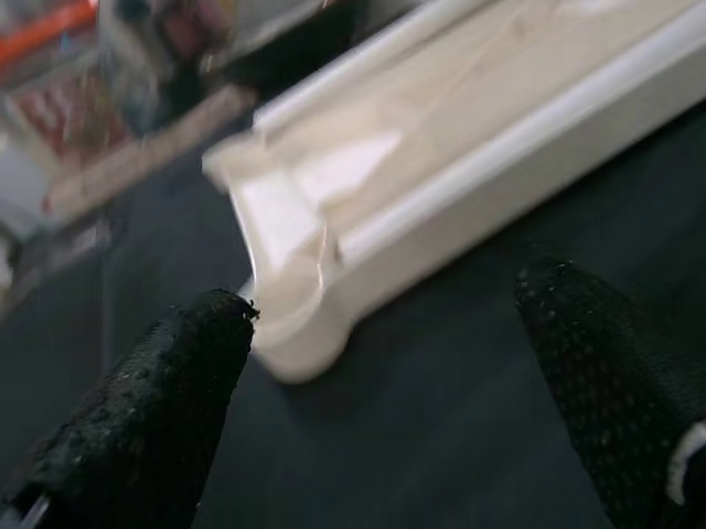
- Point 374,497 and point 396,215: which of them is farther from the lens?
- point 396,215
- depth of point 156,72
- 101.6 cm
- If I'm looking through this camera, how far away is point 507,122?
- 26.1 cm
- Order point 371,250 and point 298,174 by distance to the camera: which is closest?
- point 371,250
- Range to point 273,374?
- 24.5 cm
- How far is point 371,250 to point 273,374?
- 8.6 cm
